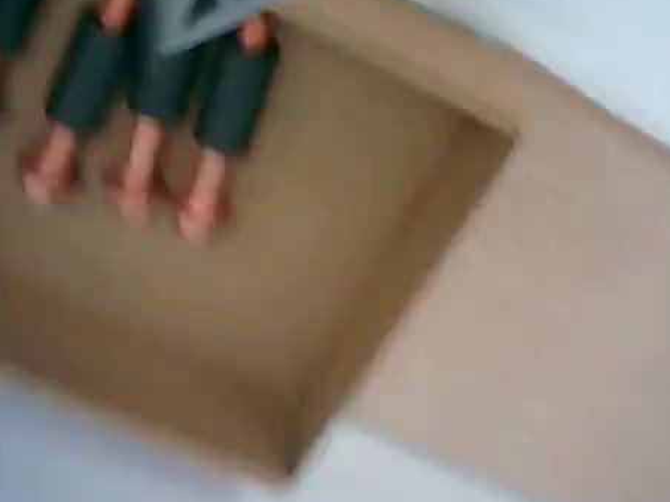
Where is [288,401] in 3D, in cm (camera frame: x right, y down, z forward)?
(-2.4, 7.7, 34.9)

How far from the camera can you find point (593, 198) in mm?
320

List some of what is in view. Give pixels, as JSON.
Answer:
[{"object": "box", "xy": [386, 268]}]

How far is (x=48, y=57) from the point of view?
0.294m

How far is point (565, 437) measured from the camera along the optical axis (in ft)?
1.176

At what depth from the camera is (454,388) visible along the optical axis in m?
0.349

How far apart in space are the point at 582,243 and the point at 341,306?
121 mm

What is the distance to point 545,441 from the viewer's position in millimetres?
359

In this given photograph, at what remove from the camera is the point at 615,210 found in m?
0.322

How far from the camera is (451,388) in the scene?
34.9cm

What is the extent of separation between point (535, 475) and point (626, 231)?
14.0 centimetres

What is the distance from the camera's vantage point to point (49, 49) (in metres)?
0.293

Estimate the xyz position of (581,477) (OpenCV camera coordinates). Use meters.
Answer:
(0.132, 0.122, 0.364)

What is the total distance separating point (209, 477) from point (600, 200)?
0.257 meters

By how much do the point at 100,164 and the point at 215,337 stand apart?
9.9 cm
